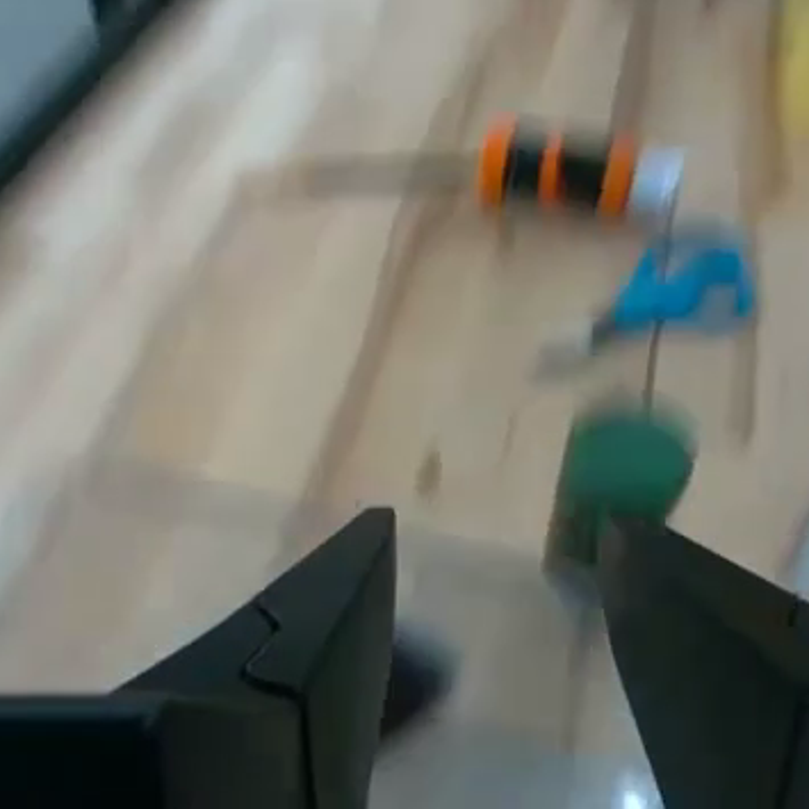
The along-axis distance from the fingertips to the green pot seen at 623,454 works out to eight centimetres.
To line up with the green pot seen at 623,454, the gripper must shift right.
